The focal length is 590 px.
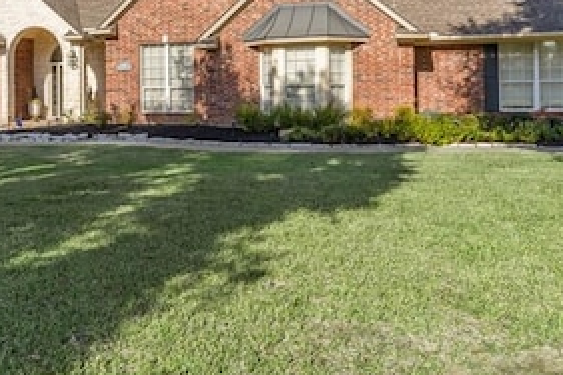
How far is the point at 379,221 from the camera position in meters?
6.73

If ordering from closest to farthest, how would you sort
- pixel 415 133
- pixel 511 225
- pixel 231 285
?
pixel 231 285 → pixel 511 225 → pixel 415 133

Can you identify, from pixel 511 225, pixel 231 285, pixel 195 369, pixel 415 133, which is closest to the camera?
pixel 195 369

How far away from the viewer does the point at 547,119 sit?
1590 cm

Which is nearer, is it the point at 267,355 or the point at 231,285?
the point at 267,355

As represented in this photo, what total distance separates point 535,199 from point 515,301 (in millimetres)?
3696

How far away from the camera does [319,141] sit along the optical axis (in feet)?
46.3

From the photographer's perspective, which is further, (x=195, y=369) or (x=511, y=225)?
(x=511, y=225)

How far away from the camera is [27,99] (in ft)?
73.3

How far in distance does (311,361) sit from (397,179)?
610cm

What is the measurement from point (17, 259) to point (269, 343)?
9.19 feet

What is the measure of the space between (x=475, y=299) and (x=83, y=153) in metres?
10.3

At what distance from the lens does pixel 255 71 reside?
639 inches

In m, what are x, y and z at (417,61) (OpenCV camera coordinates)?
(3.93, -3.70, 16.70)

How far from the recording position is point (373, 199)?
7897 mm

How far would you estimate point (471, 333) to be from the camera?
3988 mm

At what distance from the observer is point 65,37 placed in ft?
65.4

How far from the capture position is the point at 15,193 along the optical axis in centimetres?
831

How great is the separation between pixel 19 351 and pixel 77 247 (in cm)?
217

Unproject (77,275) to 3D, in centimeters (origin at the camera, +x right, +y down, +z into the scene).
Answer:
(-168, 69, 493)

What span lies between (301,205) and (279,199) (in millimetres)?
456

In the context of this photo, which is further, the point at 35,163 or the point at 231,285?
the point at 35,163

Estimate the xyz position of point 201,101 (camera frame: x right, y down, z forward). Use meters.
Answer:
(-2.39, -2.60, 17.10)
